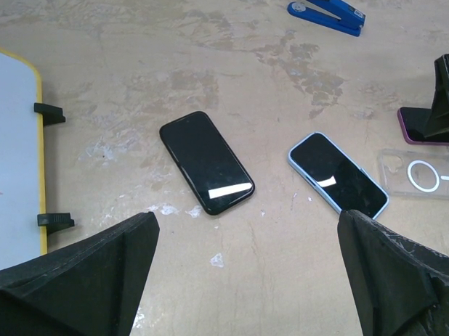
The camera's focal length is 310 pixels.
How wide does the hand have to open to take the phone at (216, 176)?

74mm.

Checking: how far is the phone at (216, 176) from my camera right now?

420mm.

